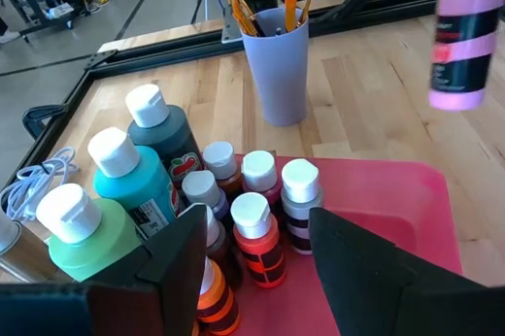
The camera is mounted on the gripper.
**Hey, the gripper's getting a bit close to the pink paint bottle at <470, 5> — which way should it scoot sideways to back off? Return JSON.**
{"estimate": "left"}

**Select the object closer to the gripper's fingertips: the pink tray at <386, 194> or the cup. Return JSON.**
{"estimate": "pink tray"}

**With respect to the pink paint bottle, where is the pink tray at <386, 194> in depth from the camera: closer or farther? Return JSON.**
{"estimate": "farther"}

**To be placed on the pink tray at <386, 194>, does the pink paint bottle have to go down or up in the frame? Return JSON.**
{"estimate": "down"}

